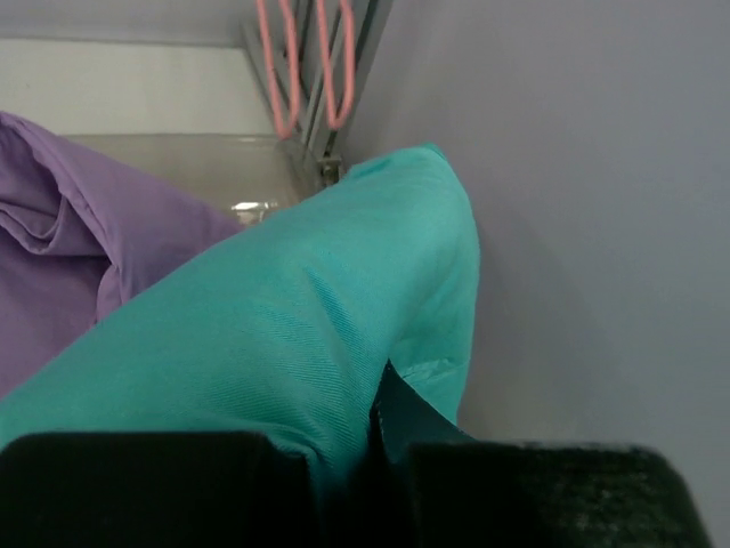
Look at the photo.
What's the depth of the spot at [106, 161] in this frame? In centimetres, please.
30.8

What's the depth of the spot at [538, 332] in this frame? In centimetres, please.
31.3

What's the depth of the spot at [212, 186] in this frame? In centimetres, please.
53.6

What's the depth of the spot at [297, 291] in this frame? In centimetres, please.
9.4

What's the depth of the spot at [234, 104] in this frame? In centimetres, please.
64.5

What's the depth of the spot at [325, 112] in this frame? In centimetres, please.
48.3

